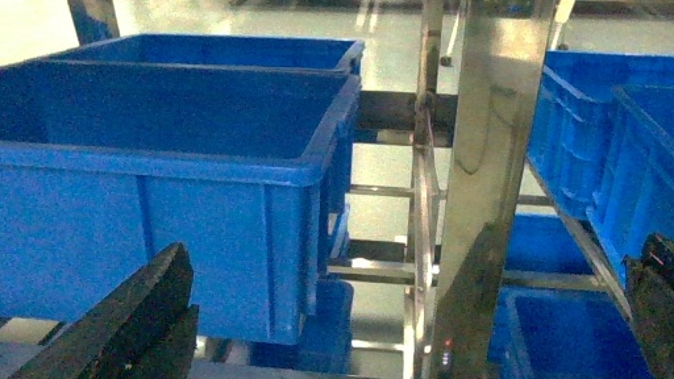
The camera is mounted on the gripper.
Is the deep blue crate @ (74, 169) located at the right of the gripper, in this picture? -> nope
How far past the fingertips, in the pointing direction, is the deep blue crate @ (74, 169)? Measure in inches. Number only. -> 10.2
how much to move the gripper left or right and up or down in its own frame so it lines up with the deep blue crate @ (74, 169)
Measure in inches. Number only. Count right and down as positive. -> -9.0, 5.9
